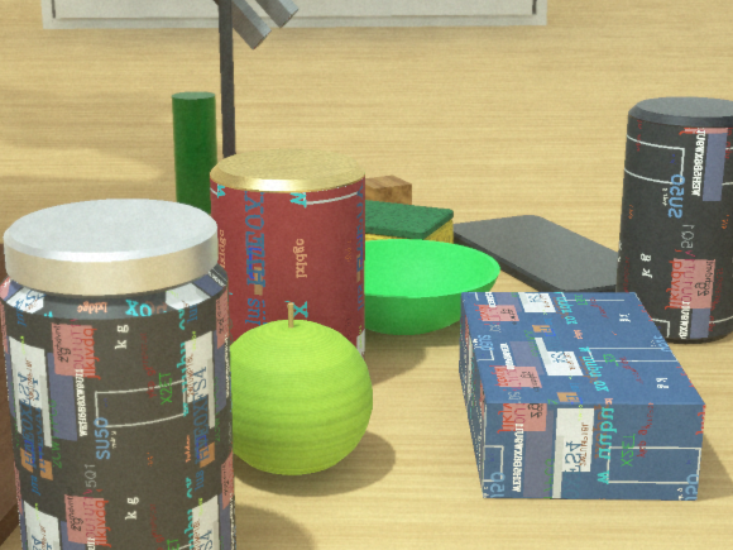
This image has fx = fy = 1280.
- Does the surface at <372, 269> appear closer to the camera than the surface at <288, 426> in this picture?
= No
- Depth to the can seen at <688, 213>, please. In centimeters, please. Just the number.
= 66.5
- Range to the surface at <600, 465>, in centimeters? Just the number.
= 51.8
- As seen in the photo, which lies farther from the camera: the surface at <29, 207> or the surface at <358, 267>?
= surface at <29, 207>
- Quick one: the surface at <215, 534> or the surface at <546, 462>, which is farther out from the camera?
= surface at <546, 462>
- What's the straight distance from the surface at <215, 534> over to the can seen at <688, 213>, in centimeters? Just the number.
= 33.5
